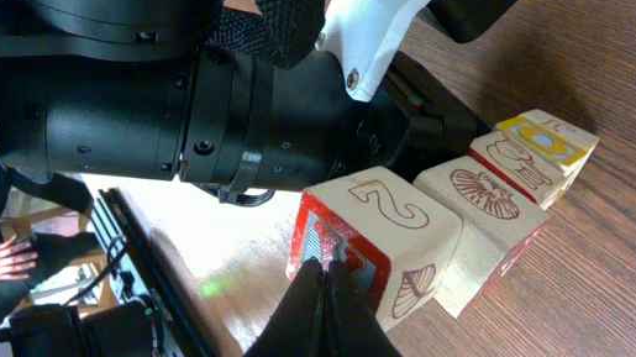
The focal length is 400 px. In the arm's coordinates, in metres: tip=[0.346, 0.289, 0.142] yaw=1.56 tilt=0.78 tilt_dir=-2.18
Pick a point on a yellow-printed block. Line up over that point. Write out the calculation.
Yellow-printed block: at (563, 153)
Spot straight below the gripper: (507, 194)
Gap right in the picture: about 0.034 m
Gap up in the picture: about 0.026 m
Picture right, in the arm's axes = (cos(yaw), sin(yaw)) = (cos(1.56), sin(1.56)) = (0.011, 1.000)
Picture up, in the arm's axes = (-sin(yaw), cos(yaw)) = (-1.000, 0.011)
Move = gap right * picture right + gap up * picture up = 0.034 * (0.011, 1.000) + 0.026 * (-1.000, 0.011) = (-0.026, 0.034) m
New position = tip + move = (0.346, 0.289) + (-0.026, 0.034) = (0.320, 0.323) m
Length of the move = sqrt((-0.026)^2 + 0.034^2) = 0.043 m
Lined up before moving (within 0.02 m)? 0.043 >= 0.02, so no
